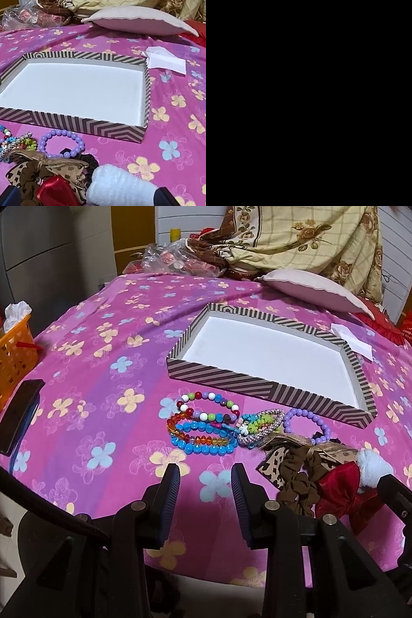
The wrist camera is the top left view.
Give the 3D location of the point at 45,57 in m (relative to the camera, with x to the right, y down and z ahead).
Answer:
(-0.154, -0.133, 0.440)

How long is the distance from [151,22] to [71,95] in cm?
42.9

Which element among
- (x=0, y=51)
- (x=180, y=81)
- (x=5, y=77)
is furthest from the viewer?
(x=0, y=51)

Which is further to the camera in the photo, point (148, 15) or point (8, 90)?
point (148, 15)

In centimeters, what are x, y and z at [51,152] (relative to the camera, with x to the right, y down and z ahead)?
(-7.7, 7.3, 23.7)

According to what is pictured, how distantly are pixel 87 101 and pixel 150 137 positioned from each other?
0.14 meters

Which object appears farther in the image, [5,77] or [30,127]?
[5,77]

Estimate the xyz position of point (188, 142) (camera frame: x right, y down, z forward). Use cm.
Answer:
(14.7, 5.9, 25.5)

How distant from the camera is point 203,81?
420 millimetres

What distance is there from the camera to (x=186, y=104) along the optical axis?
32.1 cm

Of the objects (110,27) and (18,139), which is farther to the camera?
(110,27)

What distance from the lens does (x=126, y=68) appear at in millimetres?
419

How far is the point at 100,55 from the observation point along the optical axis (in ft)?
1.35

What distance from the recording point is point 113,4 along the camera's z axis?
0.86m

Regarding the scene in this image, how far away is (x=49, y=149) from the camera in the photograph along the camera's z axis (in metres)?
0.24

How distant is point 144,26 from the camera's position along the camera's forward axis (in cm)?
58.0

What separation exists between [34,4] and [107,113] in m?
0.97

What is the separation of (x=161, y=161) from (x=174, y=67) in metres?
0.29

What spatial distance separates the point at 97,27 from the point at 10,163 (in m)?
0.66

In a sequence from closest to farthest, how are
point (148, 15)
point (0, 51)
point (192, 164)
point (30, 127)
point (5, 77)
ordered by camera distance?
point (192, 164) < point (30, 127) < point (5, 77) < point (148, 15) < point (0, 51)

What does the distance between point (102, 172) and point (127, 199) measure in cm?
4.1

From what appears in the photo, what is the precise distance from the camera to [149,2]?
81.6 cm

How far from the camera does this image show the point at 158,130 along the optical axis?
0.27 metres
